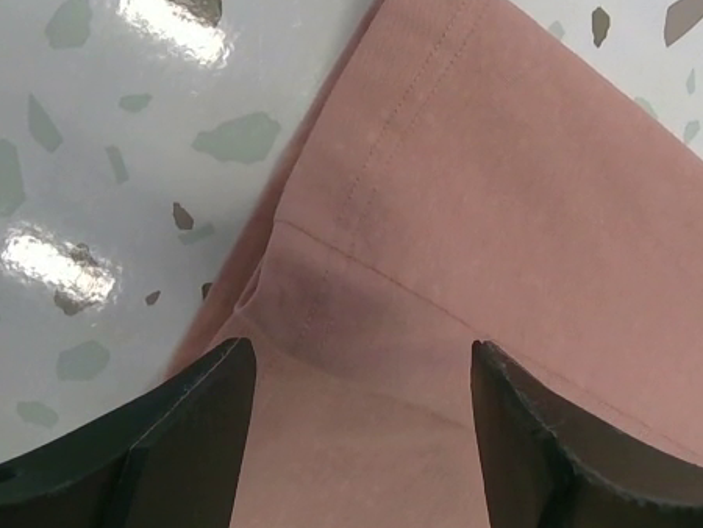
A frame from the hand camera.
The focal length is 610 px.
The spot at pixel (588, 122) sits 201 mm from the camera.
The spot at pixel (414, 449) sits 214 mm from the camera.
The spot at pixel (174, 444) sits 95 mm from the camera.
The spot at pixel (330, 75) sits 183 mm from the camera.
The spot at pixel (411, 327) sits 199 mm from the camera.
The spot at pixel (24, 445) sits 187 mm from the camera.
